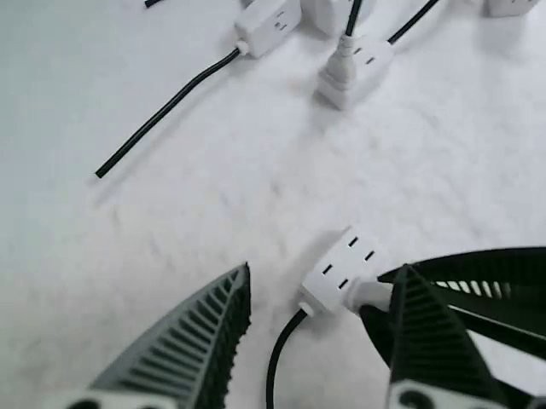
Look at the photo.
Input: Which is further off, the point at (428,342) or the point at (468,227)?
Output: Comparing how far the point at (428,342) and the point at (468,227) are from the camera, the farther is the point at (468,227).
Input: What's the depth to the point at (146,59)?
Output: Looking through the camera, the point at (146,59) is about 25.6 cm away.
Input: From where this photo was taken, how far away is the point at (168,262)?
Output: The distance from the camera to the point at (168,262) is 22.4 cm.
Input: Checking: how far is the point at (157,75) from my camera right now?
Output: In camera coordinates, the point at (157,75) has a depth of 25.3 cm.
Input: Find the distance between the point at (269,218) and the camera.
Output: Measured from the camera, the point at (269,218) is 22.6 cm away.
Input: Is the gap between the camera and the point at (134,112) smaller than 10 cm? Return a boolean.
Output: False
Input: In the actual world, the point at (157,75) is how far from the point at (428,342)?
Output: The direct distance between the point at (157,75) and the point at (428,342) works out to 22.7 cm.
